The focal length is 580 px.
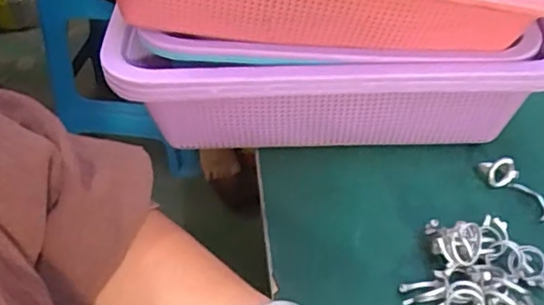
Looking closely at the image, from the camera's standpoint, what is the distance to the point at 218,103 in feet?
1.171

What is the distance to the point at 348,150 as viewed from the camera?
0.426m

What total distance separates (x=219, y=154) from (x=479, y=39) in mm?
1002

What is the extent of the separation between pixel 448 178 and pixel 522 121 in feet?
0.288

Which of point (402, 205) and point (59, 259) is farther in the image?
point (402, 205)

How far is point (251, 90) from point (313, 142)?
3.47 inches

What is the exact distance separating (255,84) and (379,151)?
0.126 m

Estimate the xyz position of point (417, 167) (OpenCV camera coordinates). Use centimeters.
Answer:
(10.4, 1.0, 41.4)

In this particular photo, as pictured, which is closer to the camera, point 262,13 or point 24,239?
point 24,239

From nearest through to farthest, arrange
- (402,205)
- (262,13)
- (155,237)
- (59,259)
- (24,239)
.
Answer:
(24,239) < (59,259) < (155,237) < (262,13) < (402,205)

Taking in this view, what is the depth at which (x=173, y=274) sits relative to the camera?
27.3 centimetres

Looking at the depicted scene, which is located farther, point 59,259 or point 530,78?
point 530,78

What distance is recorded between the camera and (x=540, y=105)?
1.504ft

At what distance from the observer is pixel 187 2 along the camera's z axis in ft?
1.119

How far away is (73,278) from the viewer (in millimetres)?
269

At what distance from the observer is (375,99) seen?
1.183ft

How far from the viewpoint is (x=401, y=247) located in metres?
0.364

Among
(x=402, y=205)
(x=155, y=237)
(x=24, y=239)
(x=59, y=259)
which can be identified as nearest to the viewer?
(x=24, y=239)

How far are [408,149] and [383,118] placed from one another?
50 mm

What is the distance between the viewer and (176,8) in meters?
0.346

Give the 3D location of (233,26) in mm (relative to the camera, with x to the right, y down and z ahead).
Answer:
(-24, -79, 358)

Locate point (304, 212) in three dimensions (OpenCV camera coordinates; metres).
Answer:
(0.021, 0.039, 0.383)
